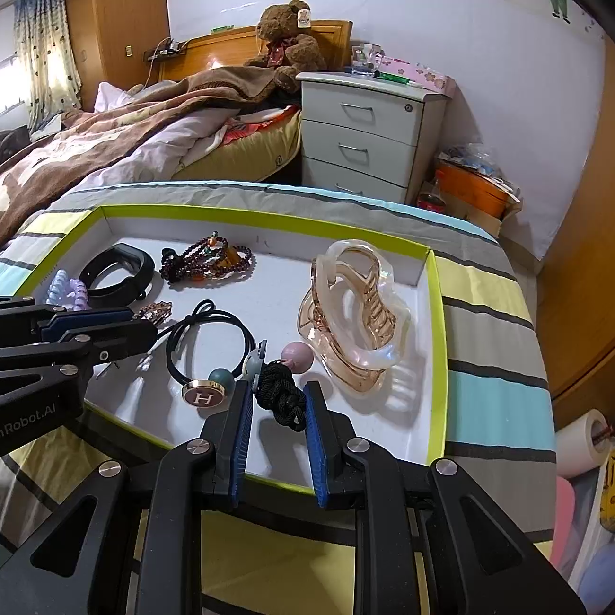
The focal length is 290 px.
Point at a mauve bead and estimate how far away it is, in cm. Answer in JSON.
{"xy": [296, 355], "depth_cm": 12.7}
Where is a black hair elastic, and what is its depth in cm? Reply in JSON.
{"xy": [204, 393], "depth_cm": 12.7}
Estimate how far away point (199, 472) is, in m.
0.069
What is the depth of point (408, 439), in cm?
12.3
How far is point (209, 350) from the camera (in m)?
0.158
